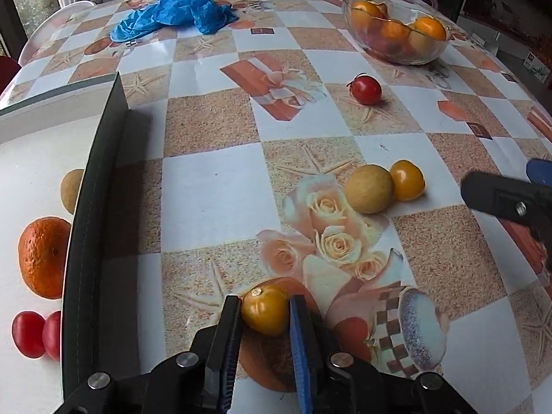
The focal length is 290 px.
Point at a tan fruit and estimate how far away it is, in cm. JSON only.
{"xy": [369, 189], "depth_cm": 13.7}
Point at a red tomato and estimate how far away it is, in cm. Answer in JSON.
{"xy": [50, 334], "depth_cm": 9.7}
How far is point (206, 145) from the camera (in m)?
0.178
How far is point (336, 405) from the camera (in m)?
0.065
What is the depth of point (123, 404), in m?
0.062
